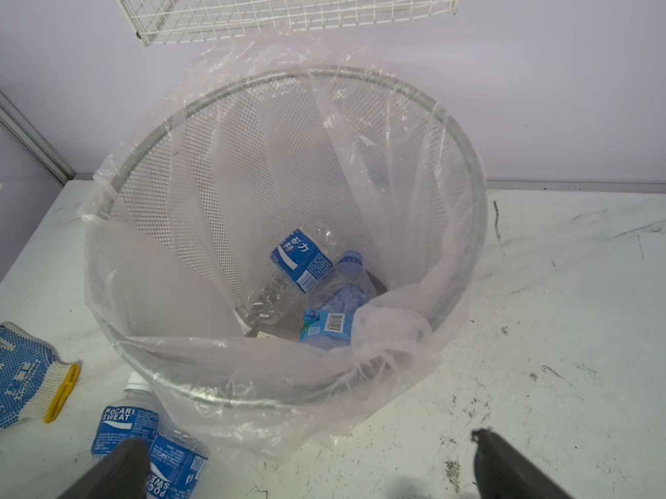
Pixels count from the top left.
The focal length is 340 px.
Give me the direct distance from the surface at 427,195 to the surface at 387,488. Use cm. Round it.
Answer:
About 30 cm.
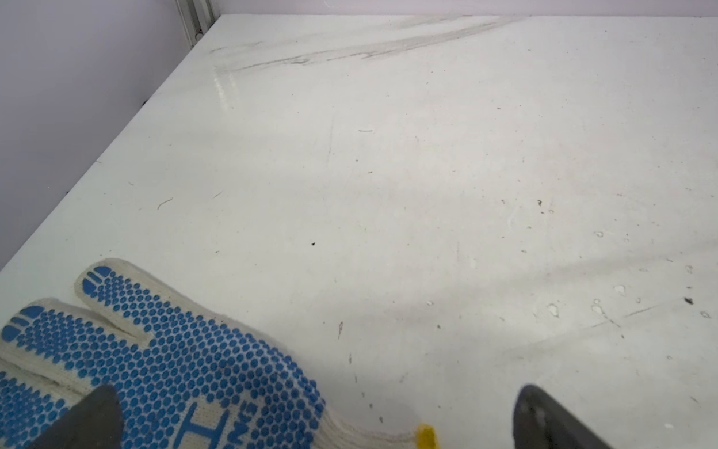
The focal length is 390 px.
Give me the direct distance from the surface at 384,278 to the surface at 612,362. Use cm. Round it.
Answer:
About 10 cm.
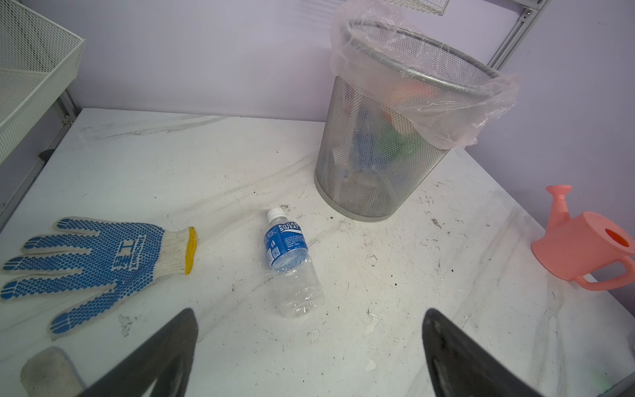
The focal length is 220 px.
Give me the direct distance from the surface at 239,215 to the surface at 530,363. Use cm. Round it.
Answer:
About 54 cm.
